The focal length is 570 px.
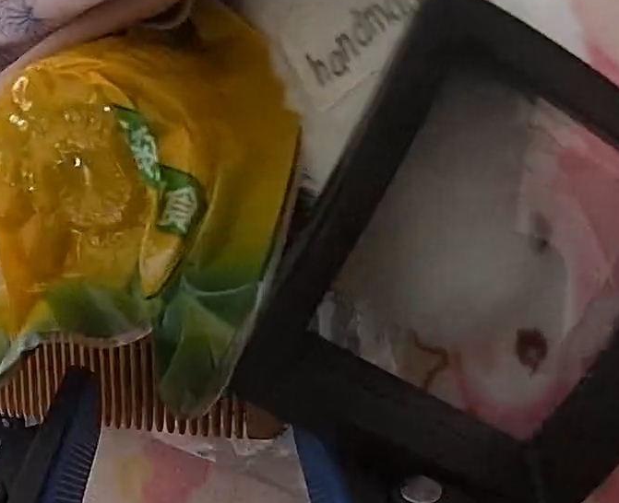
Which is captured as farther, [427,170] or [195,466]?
[195,466]

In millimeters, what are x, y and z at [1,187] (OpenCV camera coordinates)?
(-60, -13, 99)

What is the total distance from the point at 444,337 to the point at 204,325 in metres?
0.051

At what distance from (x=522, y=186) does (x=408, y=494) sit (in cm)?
6.4

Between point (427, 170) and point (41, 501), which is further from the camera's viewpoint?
point (427, 170)

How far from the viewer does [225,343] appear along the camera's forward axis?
10.2 cm

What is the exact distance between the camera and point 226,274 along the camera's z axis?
102mm

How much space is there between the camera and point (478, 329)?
0.116m

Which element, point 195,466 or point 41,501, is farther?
point 195,466

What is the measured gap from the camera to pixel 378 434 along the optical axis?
96 mm

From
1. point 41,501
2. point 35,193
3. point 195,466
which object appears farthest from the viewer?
point 195,466

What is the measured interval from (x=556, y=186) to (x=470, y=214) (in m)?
0.020

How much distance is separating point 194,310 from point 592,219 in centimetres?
8.2

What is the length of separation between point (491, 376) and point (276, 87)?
0.076m

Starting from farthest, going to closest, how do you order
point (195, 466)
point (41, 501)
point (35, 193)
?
point (195, 466) > point (35, 193) > point (41, 501)

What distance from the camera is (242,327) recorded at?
0.334ft

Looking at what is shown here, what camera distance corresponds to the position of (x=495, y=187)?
0.113 m

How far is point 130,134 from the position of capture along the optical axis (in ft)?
0.306

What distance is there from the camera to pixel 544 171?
110 millimetres

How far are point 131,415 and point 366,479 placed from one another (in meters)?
0.057

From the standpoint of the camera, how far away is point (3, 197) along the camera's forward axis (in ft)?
0.325

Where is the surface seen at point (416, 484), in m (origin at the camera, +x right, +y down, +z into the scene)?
(0.019, 0.037, 0.086)

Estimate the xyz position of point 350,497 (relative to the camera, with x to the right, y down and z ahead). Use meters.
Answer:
(0.008, 0.040, 0.088)
